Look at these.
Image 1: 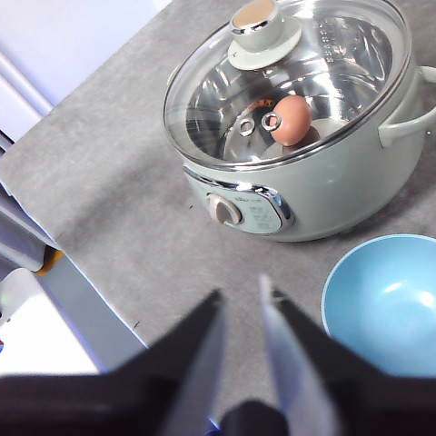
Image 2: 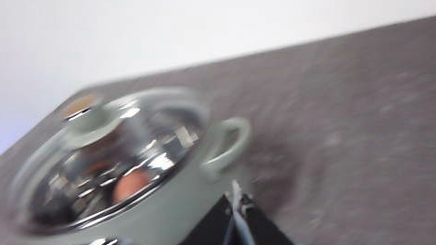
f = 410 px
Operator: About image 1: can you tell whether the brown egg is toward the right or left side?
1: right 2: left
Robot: 1
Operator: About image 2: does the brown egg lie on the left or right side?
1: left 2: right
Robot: 1
